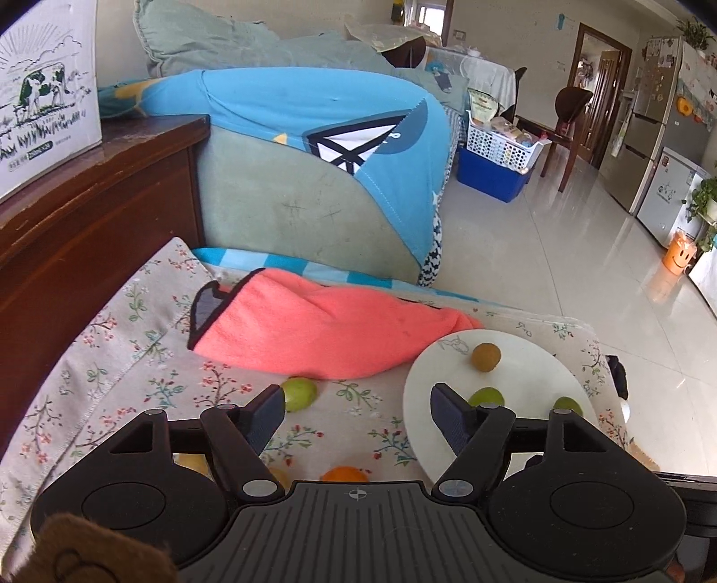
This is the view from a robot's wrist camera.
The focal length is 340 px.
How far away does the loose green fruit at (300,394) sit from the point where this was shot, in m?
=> 0.255 meters
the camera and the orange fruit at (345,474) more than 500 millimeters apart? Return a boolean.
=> false
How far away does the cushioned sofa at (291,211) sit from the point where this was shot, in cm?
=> 40.3 centimeters
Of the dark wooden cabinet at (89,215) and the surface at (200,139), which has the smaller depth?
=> the dark wooden cabinet at (89,215)
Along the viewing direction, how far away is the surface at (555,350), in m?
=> 0.354 meters
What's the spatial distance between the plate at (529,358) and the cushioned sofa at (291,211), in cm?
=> 32.9 centimeters
